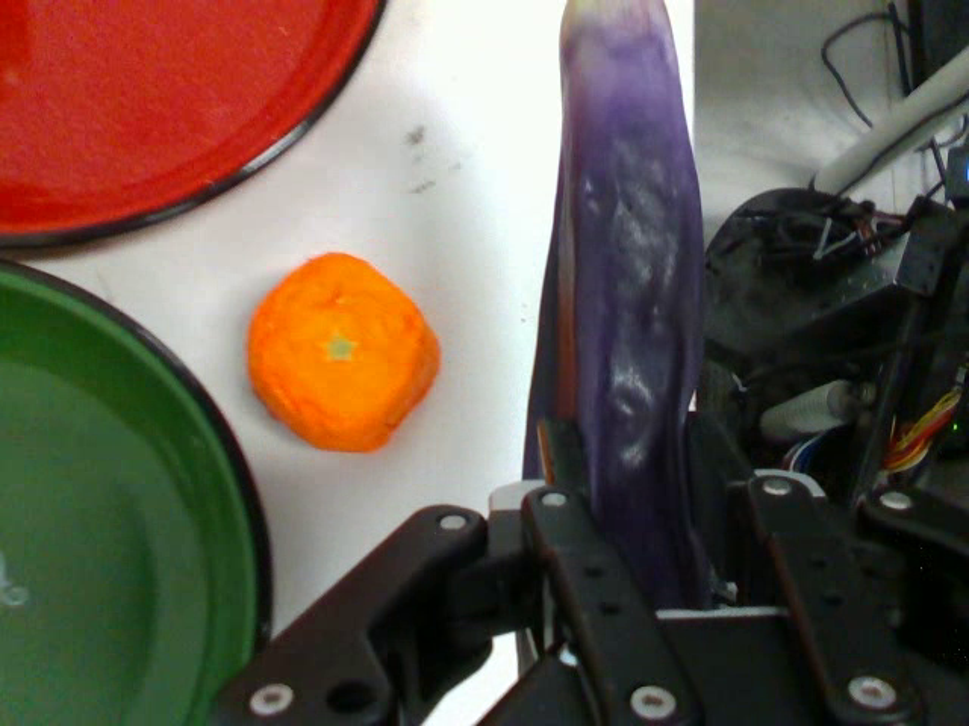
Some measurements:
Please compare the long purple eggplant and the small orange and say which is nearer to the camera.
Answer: The long purple eggplant.
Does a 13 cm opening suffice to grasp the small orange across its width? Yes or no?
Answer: Yes.
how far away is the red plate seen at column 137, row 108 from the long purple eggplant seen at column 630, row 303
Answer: 21.2 cm.
